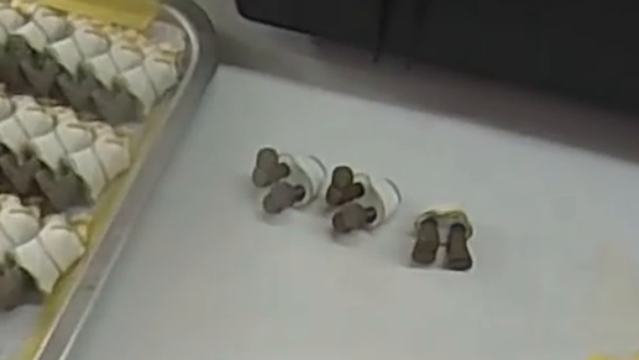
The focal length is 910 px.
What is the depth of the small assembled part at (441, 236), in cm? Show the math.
Opposite edges: (449, 209), (449, 270)
Real size ≈ 2.6 cm
Size in pixels = 270 - 209 = 61 px
Depth = focal length · real size / size in pixels = 910 · 2.6 / 61 = 38.8 cm
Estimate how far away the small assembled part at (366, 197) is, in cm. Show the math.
Opposite edges: (323, 199), (400, 199)
Real size ≈ 3.2 cm
Size in pixels = 400 - 323 = 77 px
Depth = focal length · real size / size in pixels = 910 · 3.2 / 77 = 37.8 cm
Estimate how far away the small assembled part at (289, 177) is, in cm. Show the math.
Opposite edges: (251, 178), (327, 178)
Real size ≈ 3.2 cm
Size in pixels = 327 - 251 = 76 px
Depth = focal length · real size / size in pixels = 910 · 3.2 / 76 = 38.3 cm
